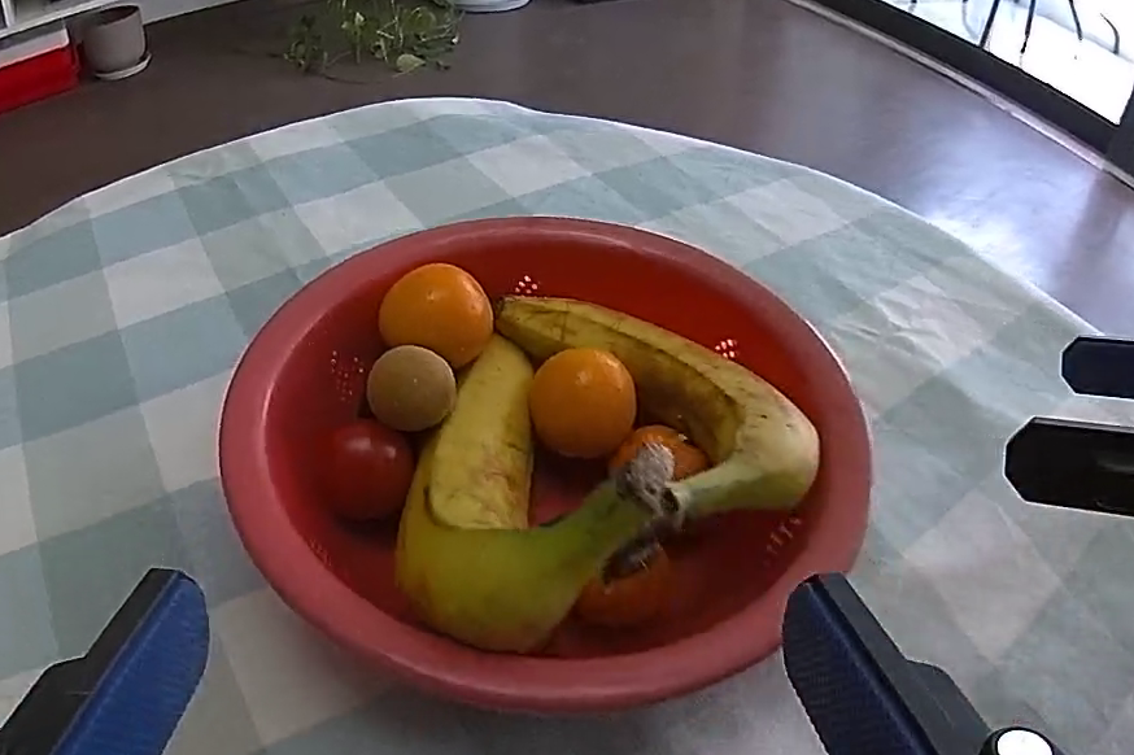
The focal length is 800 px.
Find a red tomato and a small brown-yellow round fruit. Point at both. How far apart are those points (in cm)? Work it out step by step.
Red tomato: at (370, 466), depth ≈ 24.1 cm
Small brown-yellow round fruit: at (413, 384), depth ≈ 24.1 cm
Difference across the image ≈ 2.8 cm
Depth difference = 24.1 - 24.1 = 0.0 cm
Straight-line distance = sqrt(difference across the image^2 + depth difference^2) = sqrt(2.8^2 + 0.0^2) = 2.8 cm
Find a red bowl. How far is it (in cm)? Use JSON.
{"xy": [297, 384], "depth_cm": 24.9}
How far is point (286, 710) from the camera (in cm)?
21.2
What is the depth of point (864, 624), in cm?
9.3
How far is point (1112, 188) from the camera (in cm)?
152.5
